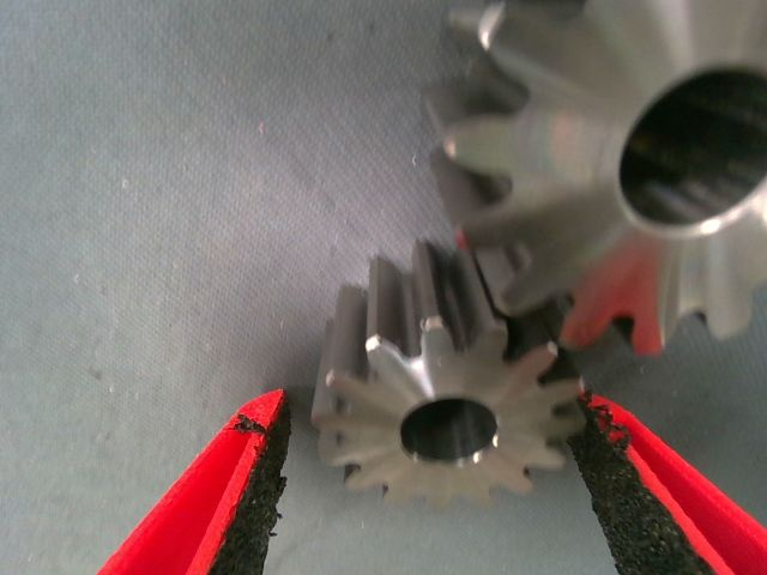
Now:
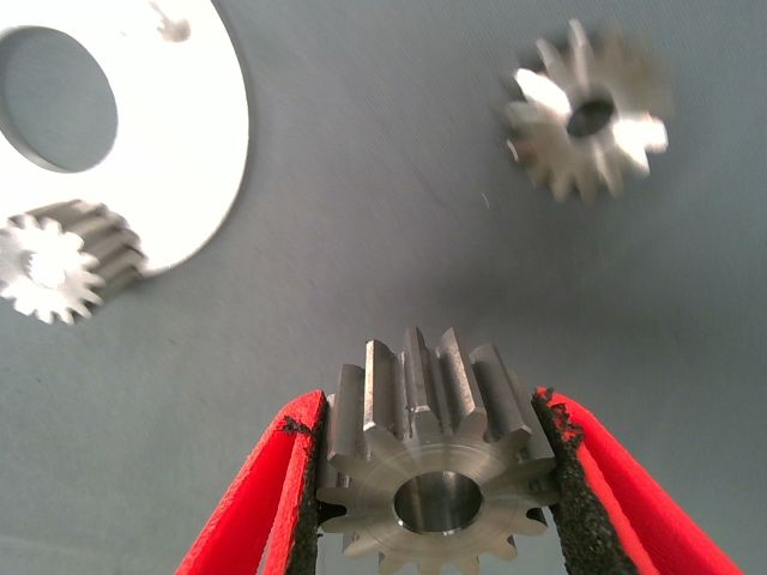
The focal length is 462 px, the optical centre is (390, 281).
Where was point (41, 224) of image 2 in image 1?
out of view
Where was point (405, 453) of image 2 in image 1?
moved
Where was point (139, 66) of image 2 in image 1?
out of view
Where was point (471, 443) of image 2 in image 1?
moved
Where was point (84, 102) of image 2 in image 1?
out of view
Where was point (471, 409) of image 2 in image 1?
on the gripper
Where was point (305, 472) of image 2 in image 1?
on the gripper
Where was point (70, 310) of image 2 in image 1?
out of view
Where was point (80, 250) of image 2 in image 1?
out of view
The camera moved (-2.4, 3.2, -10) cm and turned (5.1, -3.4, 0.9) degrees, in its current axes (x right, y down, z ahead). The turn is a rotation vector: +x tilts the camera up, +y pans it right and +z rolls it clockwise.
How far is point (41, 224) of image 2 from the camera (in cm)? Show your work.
Match in image 1: out of view, so can't triangulate
Depth ≈ 15.8 cm
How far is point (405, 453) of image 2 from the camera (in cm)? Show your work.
Match in image 1: it moved, so can't triangulate
Depth ≈ 7.4 cm
